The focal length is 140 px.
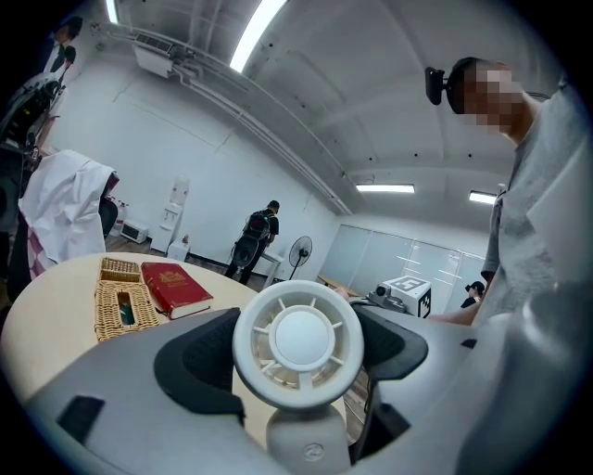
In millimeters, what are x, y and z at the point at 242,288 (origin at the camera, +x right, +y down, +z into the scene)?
(-323, 291, 797)

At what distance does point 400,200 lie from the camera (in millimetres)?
3260

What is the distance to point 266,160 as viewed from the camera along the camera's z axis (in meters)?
2.905

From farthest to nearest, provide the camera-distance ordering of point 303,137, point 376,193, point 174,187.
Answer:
point 376,193 > point 303,137 > point 174,187

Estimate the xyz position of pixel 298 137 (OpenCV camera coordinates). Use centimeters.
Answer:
(7.8, -239.0, 282.6)

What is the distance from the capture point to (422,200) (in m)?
2.800

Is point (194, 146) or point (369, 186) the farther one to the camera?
point (369, 186)

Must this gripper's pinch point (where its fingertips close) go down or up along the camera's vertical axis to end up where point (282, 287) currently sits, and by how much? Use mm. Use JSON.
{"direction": "up", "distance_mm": 20}

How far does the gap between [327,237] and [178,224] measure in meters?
4.012

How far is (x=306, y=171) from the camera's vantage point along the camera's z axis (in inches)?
118.99

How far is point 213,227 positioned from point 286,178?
206.4 cm

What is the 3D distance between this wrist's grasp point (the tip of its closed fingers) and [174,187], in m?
2.948

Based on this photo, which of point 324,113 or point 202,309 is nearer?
point 202,309

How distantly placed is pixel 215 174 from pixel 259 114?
5.010ft

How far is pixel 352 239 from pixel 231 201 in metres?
3.346

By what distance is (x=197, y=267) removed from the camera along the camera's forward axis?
0.725 meters

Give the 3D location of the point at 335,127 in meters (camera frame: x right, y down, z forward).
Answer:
(0.905, -2.532, 2.570)

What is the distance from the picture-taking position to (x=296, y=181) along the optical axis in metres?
3.502

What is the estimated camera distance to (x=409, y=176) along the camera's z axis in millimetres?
2665

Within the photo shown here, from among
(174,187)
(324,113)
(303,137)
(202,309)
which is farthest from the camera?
(303,137)

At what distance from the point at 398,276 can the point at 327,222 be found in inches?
101.45

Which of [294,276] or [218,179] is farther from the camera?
[294,276]

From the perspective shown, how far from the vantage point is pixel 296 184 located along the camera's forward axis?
3520mm

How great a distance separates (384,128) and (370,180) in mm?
1671

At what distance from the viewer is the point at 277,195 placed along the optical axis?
10.710 feet

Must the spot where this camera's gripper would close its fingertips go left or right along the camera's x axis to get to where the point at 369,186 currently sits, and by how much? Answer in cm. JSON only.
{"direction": "right", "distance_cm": 157.5}

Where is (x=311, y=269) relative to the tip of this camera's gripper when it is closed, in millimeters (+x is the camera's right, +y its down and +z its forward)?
(513, 879, 4278)
